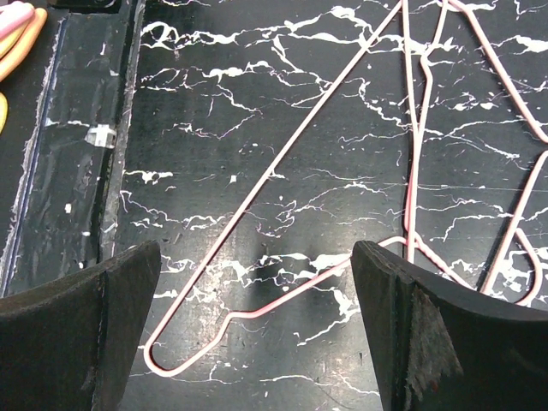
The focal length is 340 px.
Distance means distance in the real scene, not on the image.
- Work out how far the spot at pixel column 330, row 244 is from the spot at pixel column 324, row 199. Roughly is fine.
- Approx. 36 mm
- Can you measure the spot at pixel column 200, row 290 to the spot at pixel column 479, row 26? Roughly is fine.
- Approx. 318 mm
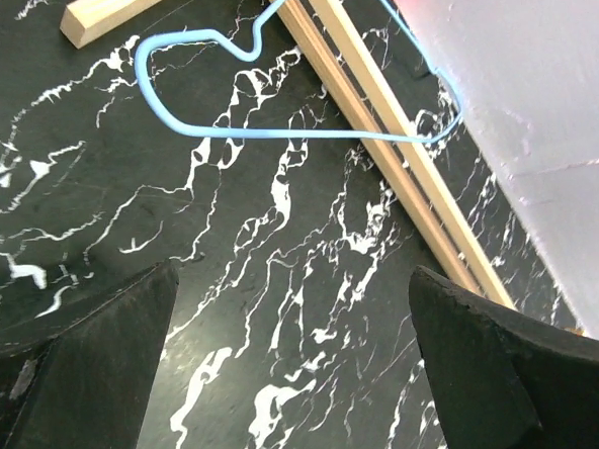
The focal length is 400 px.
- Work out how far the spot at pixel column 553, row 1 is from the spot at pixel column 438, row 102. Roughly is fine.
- Approx. 119 mm
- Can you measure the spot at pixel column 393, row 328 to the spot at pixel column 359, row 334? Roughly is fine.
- Approx. 40 mm
